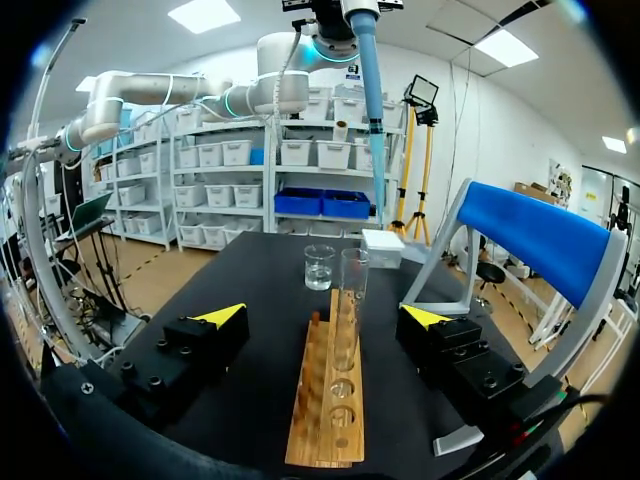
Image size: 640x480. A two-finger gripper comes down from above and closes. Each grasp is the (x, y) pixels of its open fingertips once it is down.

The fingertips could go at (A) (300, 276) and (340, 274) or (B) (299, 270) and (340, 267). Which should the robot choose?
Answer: B

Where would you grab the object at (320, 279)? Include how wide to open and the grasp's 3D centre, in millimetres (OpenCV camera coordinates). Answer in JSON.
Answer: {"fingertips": [[300, 261], [338, 263]], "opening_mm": 84, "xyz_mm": [-11, 61, 452]}

